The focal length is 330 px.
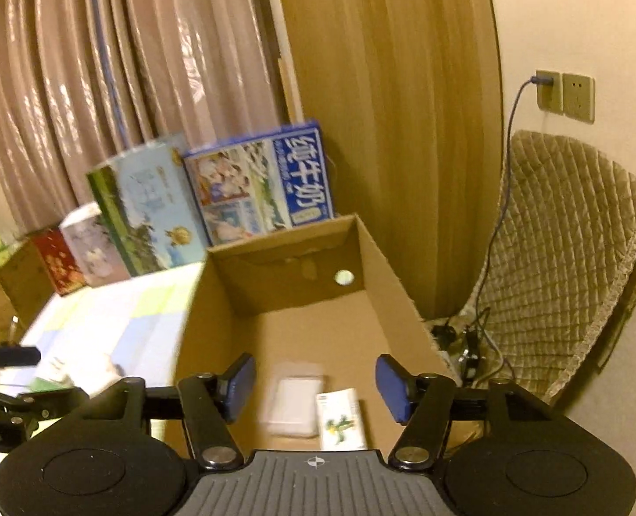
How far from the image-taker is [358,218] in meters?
0.428

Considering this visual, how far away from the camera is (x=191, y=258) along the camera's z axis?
67.1cm

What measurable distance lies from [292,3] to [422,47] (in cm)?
29.2

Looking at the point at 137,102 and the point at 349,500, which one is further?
the point at 137,102

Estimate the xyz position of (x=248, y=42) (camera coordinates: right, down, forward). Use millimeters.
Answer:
(-301, -955, 1203)

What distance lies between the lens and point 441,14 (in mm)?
553

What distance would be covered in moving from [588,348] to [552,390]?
134mm

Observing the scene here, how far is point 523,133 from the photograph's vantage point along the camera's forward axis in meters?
0.575

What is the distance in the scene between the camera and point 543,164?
526 mm

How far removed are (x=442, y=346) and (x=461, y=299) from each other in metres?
0.301

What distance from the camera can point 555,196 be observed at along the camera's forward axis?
0.508 meters

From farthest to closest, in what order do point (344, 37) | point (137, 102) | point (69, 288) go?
point (137, 102) → point (69, 288) → point (344, 37)

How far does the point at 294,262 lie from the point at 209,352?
0.174 m

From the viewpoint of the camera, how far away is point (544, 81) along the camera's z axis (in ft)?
1.555

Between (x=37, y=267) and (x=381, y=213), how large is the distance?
150.0 centimetres

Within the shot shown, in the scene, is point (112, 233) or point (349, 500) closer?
point (349, 500)

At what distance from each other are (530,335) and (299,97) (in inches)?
28.14

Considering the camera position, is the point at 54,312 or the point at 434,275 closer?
the point at 54,312

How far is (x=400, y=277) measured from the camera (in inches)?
35.01

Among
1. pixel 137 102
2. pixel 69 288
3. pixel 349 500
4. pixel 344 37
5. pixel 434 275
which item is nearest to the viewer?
pixel 349 500

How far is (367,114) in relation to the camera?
26.25 inches

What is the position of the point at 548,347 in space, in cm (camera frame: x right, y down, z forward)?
(47.1, 17.1, 53.1)

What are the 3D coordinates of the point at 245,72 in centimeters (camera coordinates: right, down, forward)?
(-32.0, -84.1, 128.6)
